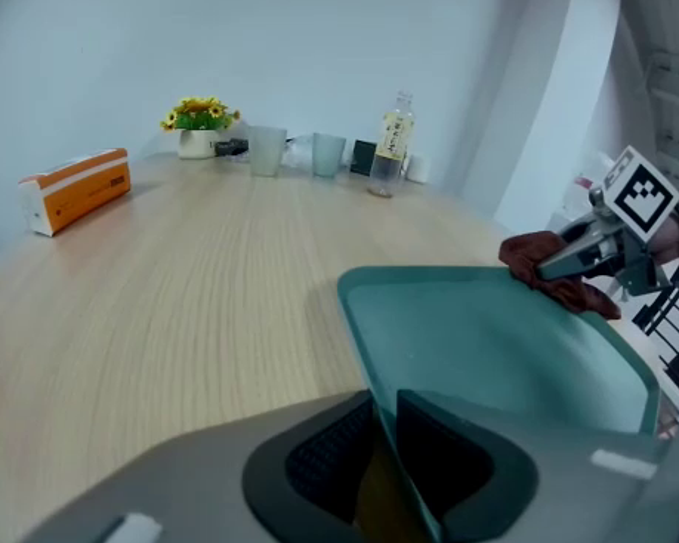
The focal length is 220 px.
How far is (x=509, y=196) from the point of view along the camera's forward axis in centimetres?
82.9

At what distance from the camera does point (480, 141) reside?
0.908 m

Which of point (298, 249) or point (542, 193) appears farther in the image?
point (542, 193)

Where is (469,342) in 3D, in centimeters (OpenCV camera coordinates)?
(9.2, 5.1, 13.6)

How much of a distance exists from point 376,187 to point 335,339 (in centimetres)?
40.8

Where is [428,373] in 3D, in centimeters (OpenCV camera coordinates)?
(5.3, 6.4, 12.1)

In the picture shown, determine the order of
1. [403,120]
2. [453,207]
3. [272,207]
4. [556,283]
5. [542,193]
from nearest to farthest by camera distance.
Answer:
1. [556,283]
2. [272,207]
3. [403,120]
4. [453,207]
5. [542,193]

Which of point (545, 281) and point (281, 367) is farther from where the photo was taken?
point (545, 281)

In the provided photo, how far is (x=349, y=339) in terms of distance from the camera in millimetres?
140

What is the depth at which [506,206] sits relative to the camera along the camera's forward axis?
858mm

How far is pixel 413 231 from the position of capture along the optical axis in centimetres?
32.7

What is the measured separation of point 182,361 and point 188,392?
2.1 centimetres

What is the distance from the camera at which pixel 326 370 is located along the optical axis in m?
0.121

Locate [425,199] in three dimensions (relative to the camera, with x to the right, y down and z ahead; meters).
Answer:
(0.226, -0.201, 0.560)

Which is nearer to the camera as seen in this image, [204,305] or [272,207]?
[204,305]

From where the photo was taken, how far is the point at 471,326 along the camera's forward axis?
5.83 inches

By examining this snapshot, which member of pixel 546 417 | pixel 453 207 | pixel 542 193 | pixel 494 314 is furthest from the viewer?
pixel 542 193

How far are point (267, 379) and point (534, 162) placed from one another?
1277 mm

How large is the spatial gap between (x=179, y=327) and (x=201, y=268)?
6.6cm

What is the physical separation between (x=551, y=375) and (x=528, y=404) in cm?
3.8

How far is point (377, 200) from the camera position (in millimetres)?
440

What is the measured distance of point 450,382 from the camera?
117mm

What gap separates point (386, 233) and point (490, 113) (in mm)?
1129
